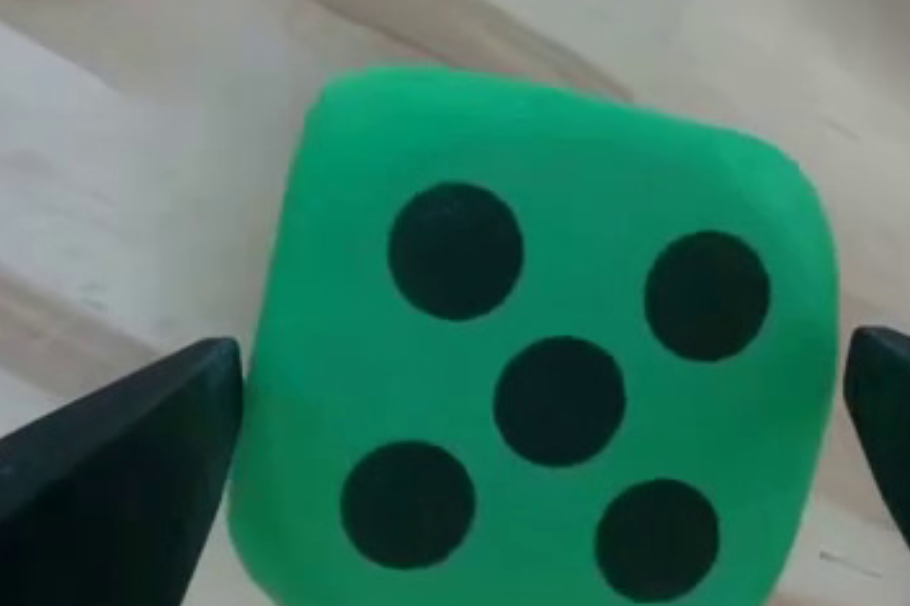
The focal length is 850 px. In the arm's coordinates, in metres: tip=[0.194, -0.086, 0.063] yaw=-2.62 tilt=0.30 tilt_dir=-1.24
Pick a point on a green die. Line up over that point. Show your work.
Green die: pixel (550, 336)
Spot straight below the gripper: (566, 380)
Gap right in the image ≈ -0.002 m
Gap up in the image ≈ 0.007 m
Image right, in the arm's axes = (cos(yaw), sin(yaw)) = (cos(-2.62), sin(-2.62)) = (-0.867, -0.498)
Image up, in the arm's axes = (-sin(yaw), cos(yaw)) = (0.498, -0.867)
Move = gap right × image right + gap up × image up = -0.002 × (-0.867, -0.498) + 0.007 × (0.498, -0.867) = (0.005, -0.005) m
Target = tip + move = (0.194, -0.086) + (0.005, -0.005) = (0.199, -0.091) m
Length of the move = √(0.005² + (-0.005)²) = 0.007 m
Lined up already (within 0.02 m)? 0.007 < 0.02, so yes
